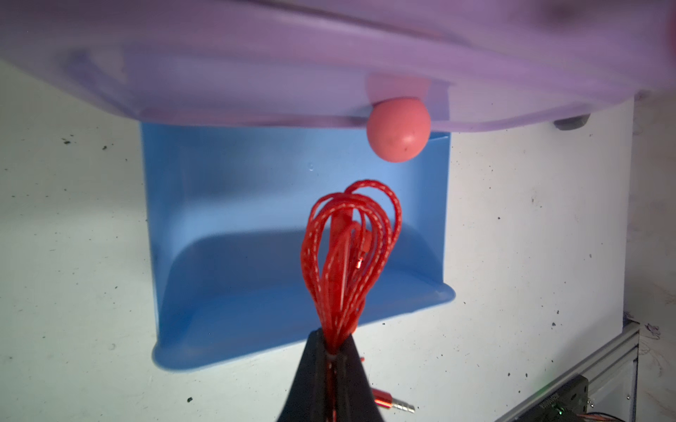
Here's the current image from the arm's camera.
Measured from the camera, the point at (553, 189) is 332mm away.
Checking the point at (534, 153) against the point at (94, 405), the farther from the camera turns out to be the point at (534, 153).
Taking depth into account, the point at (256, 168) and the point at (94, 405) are 181mm apart.
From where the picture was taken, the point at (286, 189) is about 187mm away.
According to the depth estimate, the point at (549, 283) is 348mm from the camera.
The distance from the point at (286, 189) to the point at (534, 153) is 328mm.
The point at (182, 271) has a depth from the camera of 165mm.
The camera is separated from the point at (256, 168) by 177mm.
